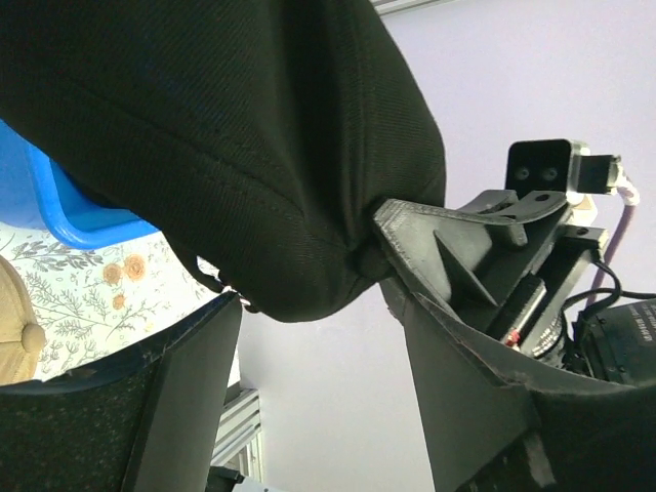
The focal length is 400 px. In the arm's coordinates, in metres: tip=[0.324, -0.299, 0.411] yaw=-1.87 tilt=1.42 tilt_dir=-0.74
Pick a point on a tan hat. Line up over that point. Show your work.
Tan hat: pixel (22, 333)
Where the gripper would land: (303, 302)
Gap right in the image ≈ 0.016 m (measured parallel to the ground, though from here the point appears left of the landing spot)
Gap up in the image ≈ -0.011 m
Image right, in the arm's axes = (cos(yaw), sin(yaw)) = (cos(-1.87), sin(-1.87)) = (-0.295, -0.956)
Image up, in the arm's axes = (-sin(yaw), cos(yaw)) = (0.956, -0.295)
Move = gap right × image right + gap up × image up = 0.016 × (-0.295, -0.956) + (-0.011) × (0.956, -0.295) = (-0.015, -0.012) m
New position = tip + move = (0.324, -0.299) + (-0.015, -0.012) = (0.309, -0.311) m
Distance to move = √((-0.015)² + (-0.012)²) = 0.019 m
Already lined up (within 0.02 m)? 0.019 < 0.02, so yes
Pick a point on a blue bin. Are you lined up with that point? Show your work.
Blue bin: pixel (39, 199)
Where the gripper would land: (303, 302)
Gap right in the image ≈ 0.077 m (measured parallel to the ground, though from here the point appears left of the landing spot)
Gap up in the image ≈ 0.101 m
Image right, in the arm's axes = (cos(yaw), sin(yaw)) = (cos(-1.87), sin(-1.87)) = (-0.295, -0.956)
Image up, in the arm's axes = (-sin(yaw), cos(yaw)) = (0.956, -0.295)
Move = gap right × image right + gap up × image up = 0.077 × (-0.295, -0.956) + 0.101 × (0.956, -0.295) = (0.074, -0.103) m
New position = tip + move = (0.324, -0.299) + (0.074, -0.103) = (0.398, -0.402) m
Distance to move = √(0.074² + (-0.103)²) = 0.127 m
Lined up (within 0.02 m)? 0.127 ≥ 0.02, so no
